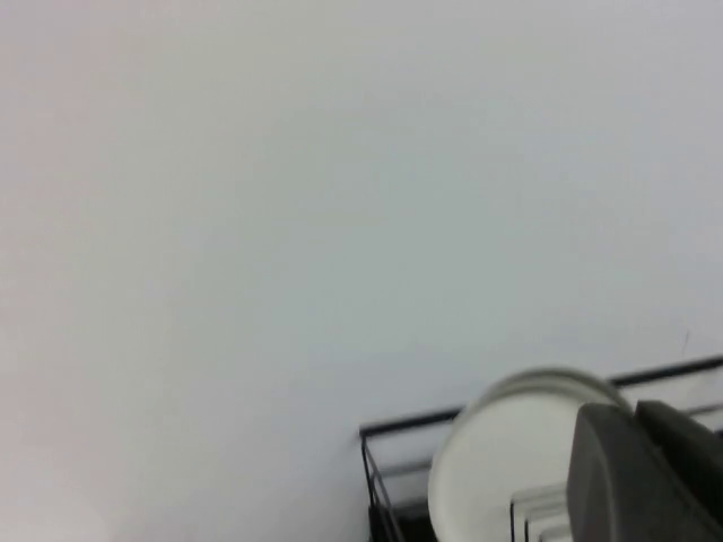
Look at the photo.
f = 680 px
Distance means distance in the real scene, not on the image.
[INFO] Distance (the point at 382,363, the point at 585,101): 31.1 centimetres
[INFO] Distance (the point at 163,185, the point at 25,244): 12.5 centimetres
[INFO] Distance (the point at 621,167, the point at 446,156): 17.3 centimetres
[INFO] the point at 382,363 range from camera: 66.7 centimetres
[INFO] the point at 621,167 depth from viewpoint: 65.5 centimetres
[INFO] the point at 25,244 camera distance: 58.4 centimetres
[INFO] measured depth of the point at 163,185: 58.9 centimetres
